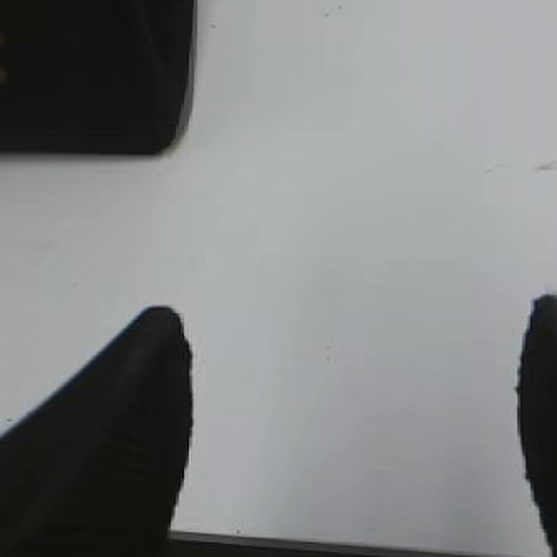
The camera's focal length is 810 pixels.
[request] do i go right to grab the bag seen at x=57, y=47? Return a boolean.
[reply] False
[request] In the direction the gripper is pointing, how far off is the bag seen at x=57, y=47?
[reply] 0.250 m
